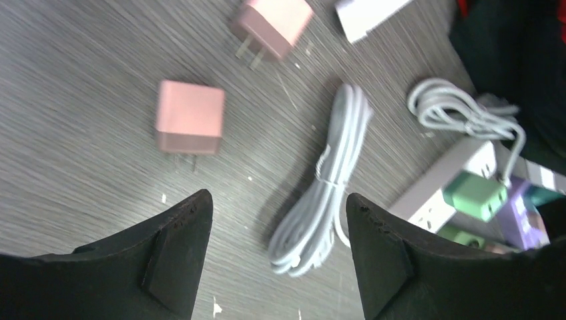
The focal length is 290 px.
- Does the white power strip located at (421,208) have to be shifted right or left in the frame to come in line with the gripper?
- Left.
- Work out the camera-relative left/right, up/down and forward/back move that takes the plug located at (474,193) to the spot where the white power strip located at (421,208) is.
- 49 mm to the left, then 18 mm down, then 15 mm forward.
